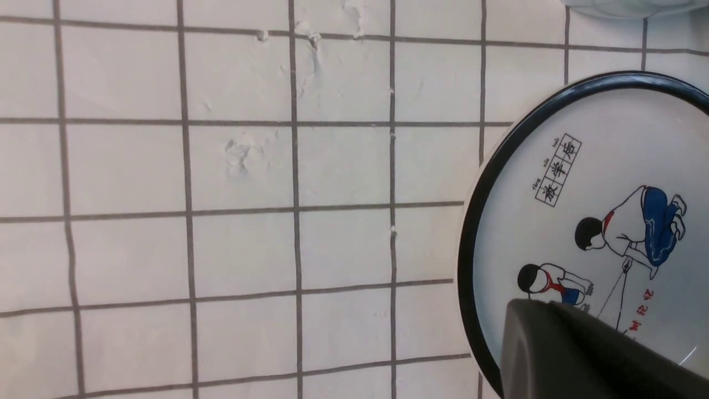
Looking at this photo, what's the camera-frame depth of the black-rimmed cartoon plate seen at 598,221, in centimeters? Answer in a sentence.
Relative to the camera, the black-rimmed cartoon plate seen at 598,221 sits at a depth of 26.4 centimeters.
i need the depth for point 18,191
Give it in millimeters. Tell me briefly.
The range from the camera to point 18,191 is 203 millimeters.
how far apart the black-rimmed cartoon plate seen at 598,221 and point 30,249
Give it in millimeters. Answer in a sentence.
The distance of the black-rimmed cartoon plate seen at 598,221 from point 30,249 is about 267 millimeters.
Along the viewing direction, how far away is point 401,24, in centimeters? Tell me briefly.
From the lens, point 401,24 is about 23.6 centimeters away.
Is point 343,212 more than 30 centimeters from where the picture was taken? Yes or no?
No.
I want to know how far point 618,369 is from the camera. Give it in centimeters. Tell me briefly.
Looking through the camera, point 618,369 is about 8.8 centimeters away.
